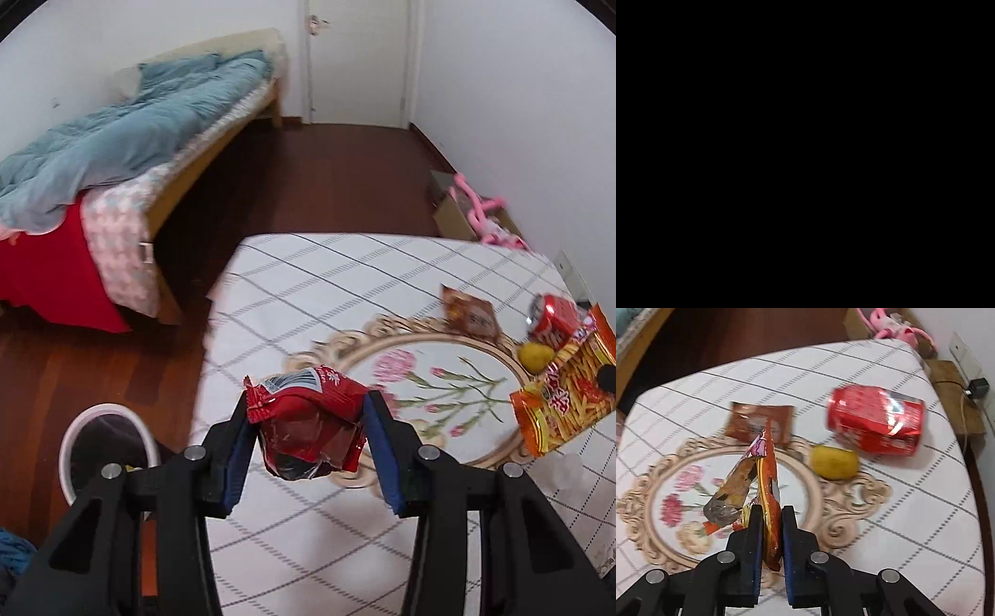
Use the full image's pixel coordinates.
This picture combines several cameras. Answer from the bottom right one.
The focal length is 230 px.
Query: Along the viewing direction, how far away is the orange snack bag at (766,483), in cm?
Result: Roughly 12.0 centimetres
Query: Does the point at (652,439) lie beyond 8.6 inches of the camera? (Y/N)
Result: Y
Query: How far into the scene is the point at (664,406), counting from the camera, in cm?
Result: Roughly 35.4 centimetres
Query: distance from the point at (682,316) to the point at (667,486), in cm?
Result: Roughly 191.0 centimetres
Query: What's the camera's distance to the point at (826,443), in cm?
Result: Roughly 27.5 centimetres
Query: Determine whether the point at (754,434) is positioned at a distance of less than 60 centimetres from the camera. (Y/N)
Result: Y
